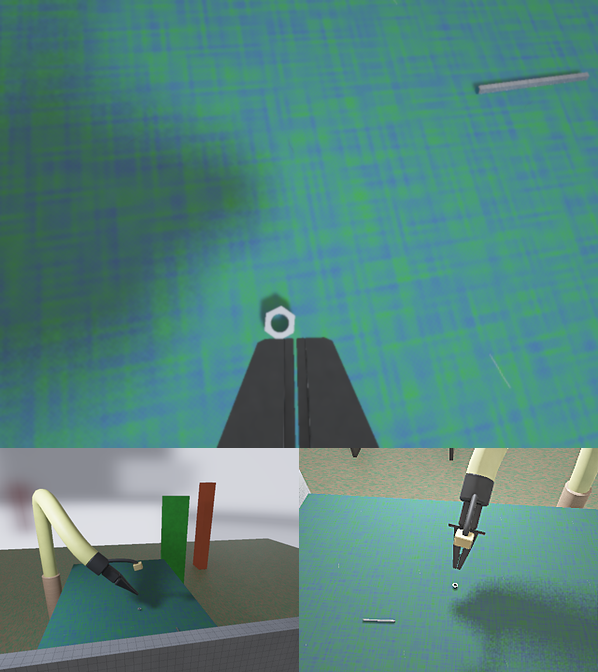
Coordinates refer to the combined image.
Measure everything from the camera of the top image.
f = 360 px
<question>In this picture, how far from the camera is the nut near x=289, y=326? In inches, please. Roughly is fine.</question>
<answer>6 inches.</answer>
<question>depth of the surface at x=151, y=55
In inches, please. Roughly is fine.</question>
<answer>8 inches.</answer>
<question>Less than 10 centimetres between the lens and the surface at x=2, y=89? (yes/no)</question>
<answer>No.</answer>
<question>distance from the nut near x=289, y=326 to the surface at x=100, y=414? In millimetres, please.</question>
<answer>85 millimetres.</answer>
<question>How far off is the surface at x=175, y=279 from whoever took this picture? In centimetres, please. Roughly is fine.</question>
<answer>17 centimetres.</answer>
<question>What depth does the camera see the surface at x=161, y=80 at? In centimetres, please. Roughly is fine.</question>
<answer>19 centimetres.</answer>
